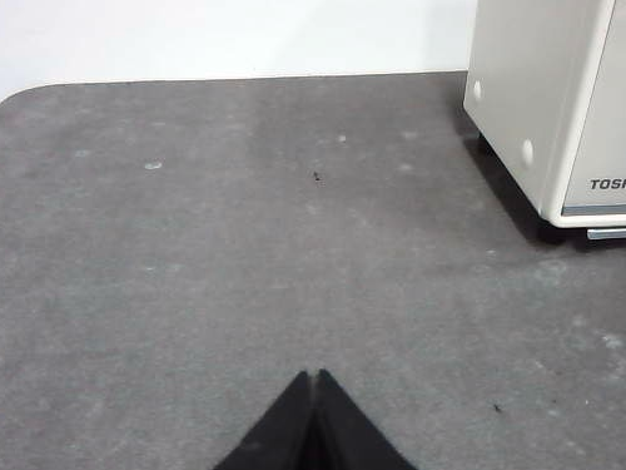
From where the picture was taken, the spot at column 437, row 8 is about 686 millimetres away.
The z-distance from the camera to the spot at column 445, row 123 is 574 millimetres.
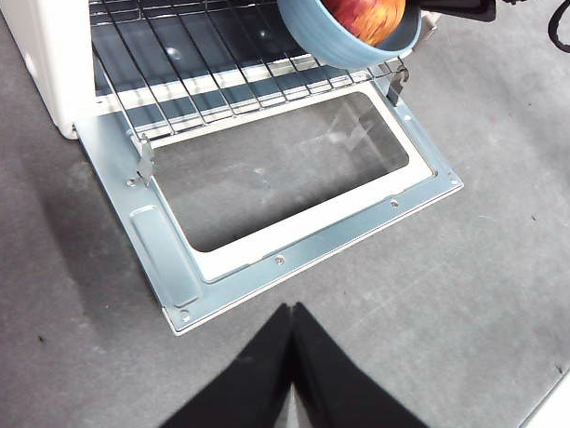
From where the picture was taken, the spot at column 27, row 201 is about 305 millimetres away.
The z-distance from the camera to the spot at column 364, row 216 is 343 millimetres.
